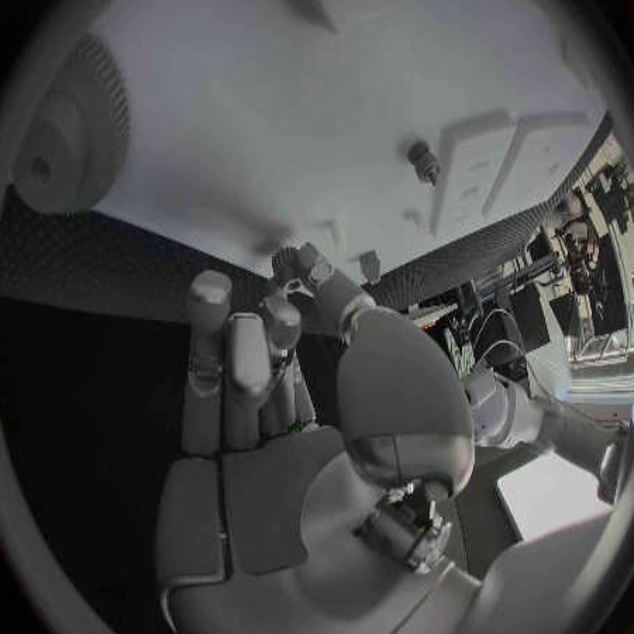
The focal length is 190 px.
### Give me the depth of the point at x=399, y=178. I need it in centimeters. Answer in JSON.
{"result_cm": 10.3}

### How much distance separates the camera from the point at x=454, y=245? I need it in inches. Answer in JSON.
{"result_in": 9.1}

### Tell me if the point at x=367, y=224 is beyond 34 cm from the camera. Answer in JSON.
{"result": false}

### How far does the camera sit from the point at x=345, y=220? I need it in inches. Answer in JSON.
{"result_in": 5.2}

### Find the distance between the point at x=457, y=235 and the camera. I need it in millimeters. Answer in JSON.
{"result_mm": 195}

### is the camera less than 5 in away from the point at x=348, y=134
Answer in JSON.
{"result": true}

